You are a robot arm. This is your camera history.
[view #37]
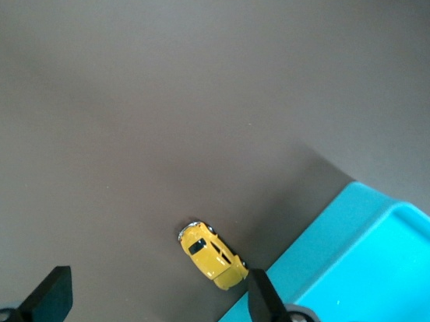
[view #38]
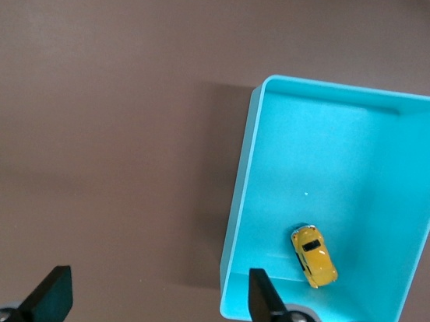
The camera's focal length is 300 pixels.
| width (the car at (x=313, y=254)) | 0.045 metres |
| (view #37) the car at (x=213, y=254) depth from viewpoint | 0.388 metres |
